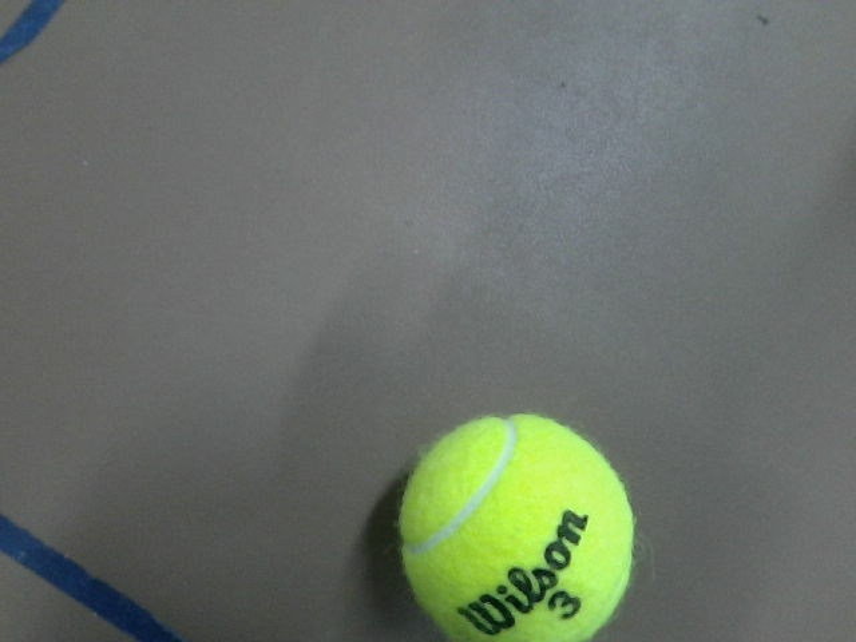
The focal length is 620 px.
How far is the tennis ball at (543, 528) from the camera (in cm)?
17.3
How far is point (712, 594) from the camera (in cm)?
22.1
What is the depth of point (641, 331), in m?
0.23
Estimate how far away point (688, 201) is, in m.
0.23
